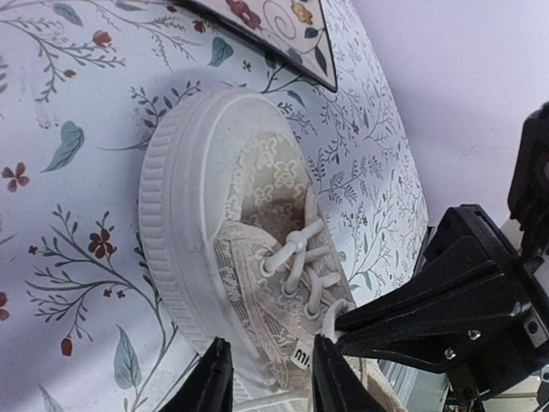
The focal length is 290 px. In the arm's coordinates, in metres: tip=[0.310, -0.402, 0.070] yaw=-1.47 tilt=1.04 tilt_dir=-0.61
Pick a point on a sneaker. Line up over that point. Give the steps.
Sneaker: pixel (246, 270)
Going straight down, the gripper lands at: (192, 330)
Offset right in the image ≈ 0.004 m
Offset up in the image ≈ 0.029 m
Image right, in the arm's axes = (cos(yaw), sin(yaw)) = (cos(-1.47), sin(-1.47)) = (0.101, -0.995)
Image up, in the arm's axes = (-sin(yaw), cos(yaw)) = (0.995, 0.101)
Move = offset right * image right + offset up * image up = 0.004 * (0.101, -0.995) + 0.029 * (0.995, 0.101) = (0.029, -0.001) m
New position = tip + move = (0.310, -0.402) + (0.029, -0.001) = (0.339, -0.403) m
Distance to move = sqrt(0.029^2 + (-0.001)^2) = 0.029 m
Already lined up (within 0.02 m)? 0.029 >= 0.02, so no
